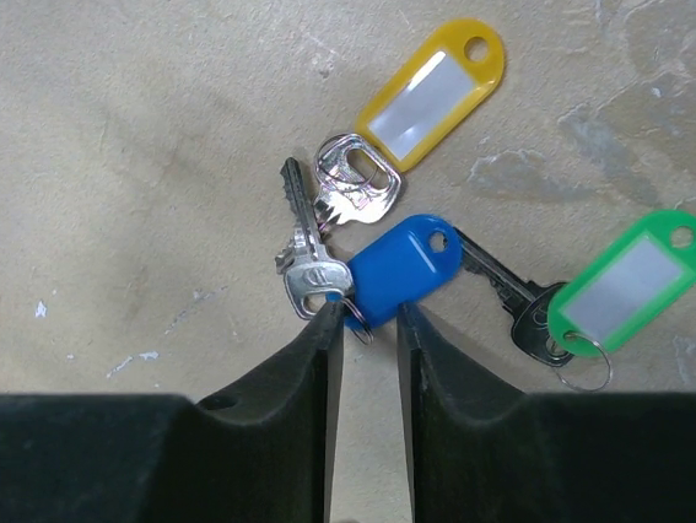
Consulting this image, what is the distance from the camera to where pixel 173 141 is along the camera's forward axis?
16.5 centimetres

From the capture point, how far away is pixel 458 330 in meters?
0.149

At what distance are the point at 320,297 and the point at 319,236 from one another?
21mm

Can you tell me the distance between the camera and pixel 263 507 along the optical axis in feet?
0.184

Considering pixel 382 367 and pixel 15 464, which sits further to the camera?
pixel 382 367

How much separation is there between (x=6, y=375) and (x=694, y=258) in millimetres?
270

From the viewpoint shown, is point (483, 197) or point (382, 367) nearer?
point (483, 197)

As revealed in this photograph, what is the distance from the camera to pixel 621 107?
0.119 metres

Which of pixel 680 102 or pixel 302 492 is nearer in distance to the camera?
pixel 302 492

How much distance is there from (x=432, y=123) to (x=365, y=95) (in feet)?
0.072

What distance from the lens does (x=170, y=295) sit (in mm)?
182

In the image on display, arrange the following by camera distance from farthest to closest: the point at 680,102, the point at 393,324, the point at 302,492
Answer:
the point at 393,324 → the point at 680,102 → the point at 302,492

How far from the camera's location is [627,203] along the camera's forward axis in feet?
0.408

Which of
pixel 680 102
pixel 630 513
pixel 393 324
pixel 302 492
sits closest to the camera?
pixel 630 513

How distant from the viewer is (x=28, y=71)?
177 mm

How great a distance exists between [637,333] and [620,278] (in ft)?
0.058

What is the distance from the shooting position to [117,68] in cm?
16.5

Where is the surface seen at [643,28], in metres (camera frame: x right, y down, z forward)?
(0.073, -0.057, 0.114)

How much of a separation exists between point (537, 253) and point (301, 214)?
72 millimetres

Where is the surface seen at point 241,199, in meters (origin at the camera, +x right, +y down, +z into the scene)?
(-0.035, -0.021, 0.162)

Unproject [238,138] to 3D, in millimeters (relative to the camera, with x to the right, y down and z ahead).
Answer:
(-35, -40, 157)

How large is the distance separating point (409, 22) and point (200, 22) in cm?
6.6

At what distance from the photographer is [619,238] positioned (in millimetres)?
126
